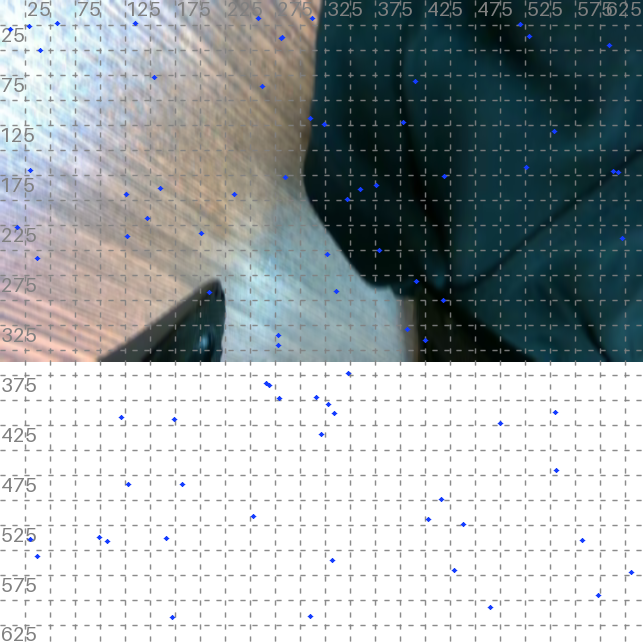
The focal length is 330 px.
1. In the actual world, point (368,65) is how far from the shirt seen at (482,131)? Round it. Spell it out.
four centimetres
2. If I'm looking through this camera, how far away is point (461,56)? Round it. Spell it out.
nine centimetres
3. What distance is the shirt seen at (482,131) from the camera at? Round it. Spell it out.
ten centimetres
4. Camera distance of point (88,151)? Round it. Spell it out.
eight centimetres
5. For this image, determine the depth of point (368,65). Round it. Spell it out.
nine centimetres
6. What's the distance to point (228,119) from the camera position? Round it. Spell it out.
nine centimetres
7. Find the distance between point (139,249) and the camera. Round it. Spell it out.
ten centimetres
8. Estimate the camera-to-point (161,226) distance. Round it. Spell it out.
ten centimetres
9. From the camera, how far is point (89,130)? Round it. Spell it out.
eight centimetres
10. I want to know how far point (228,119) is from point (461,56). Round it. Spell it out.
seven centimetres
